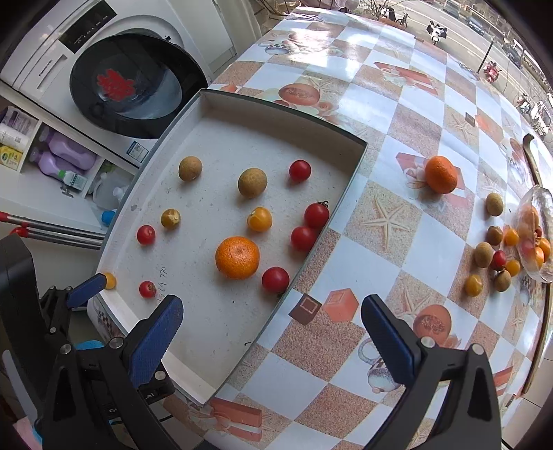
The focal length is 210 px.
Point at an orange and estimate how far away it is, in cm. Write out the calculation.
Pixel: (237, 255)
Edge pixels: (215, 258), (259, 258)
Apparent size = 259 − 215 = 44 px
Actual size ≈ 3.7 cm
Distance from the camera = focal length × actual size / apparent size = 210 × 3.7 / 44 = 17.7 cm
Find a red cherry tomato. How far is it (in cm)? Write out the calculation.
Pixel: (275, 280)
Edge pixels: (263, 273), (287, 285)
Apparent size = √((287 − 263)² + (285 − 273)²) = 27 px
Actual size ≈ 2.2 cm
Distance from the camera = focal length × actual size / apparent size = 210 × 2.2 / 27 = 17.1 cm
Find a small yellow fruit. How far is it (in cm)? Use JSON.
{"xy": [110, 278], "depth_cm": 21.7}
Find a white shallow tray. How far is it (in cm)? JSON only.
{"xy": [235, 133], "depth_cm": 22.5}
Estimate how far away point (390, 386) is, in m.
0.150
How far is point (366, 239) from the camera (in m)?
0.182
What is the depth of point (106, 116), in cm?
51.7
